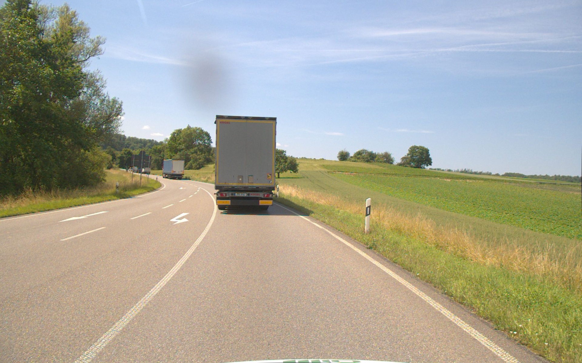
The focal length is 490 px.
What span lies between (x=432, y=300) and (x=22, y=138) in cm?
3165

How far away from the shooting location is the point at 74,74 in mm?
34649

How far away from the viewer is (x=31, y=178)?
33289 mm

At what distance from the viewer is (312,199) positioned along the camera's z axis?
29284 millimetres

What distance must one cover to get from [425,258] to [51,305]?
6.58 metres

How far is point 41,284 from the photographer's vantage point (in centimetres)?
707

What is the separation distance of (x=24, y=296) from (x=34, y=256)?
11.2ft

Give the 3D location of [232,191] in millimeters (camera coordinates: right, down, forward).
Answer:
(-2955, 553, 22878)

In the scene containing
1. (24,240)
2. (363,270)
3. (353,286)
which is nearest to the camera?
(353,286)

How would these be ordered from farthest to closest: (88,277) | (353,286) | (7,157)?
(7,157), (88,277), (353,286)

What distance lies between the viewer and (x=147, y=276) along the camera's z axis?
7654 millimetres

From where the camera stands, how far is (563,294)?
20.6ft

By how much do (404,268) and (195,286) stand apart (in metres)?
3.76

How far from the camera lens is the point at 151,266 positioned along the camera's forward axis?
8.42m

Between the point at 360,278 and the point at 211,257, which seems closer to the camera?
the point at 360,278

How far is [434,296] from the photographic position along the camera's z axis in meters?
6.57

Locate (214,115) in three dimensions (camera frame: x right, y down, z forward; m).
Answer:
(-3.28, -2.45, 19.84)

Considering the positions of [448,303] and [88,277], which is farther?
[88,277]

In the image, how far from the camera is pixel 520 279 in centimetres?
706

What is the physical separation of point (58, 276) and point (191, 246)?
3666 millimetres

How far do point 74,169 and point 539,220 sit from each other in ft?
130

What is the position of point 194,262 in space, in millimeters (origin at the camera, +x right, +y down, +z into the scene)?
(-1869, 1472, 9028)

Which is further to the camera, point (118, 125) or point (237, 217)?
point (118, 125)
